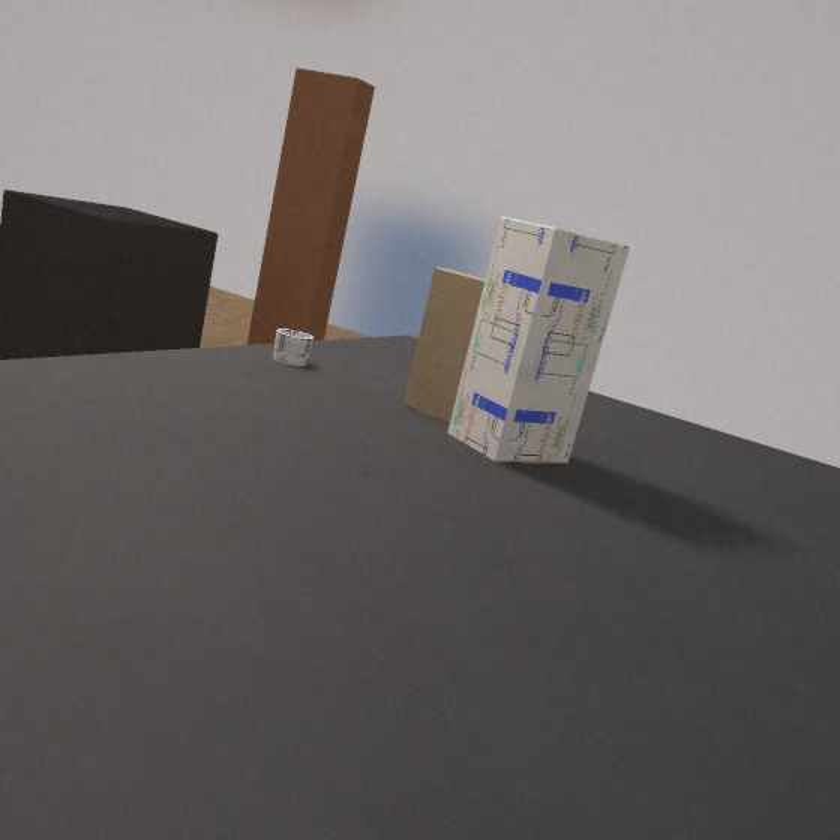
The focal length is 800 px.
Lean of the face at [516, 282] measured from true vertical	0°
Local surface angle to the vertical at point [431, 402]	0°
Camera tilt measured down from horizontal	14°
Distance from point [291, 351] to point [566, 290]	0.251m
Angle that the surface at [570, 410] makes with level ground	90°
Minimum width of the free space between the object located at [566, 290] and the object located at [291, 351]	0.166m
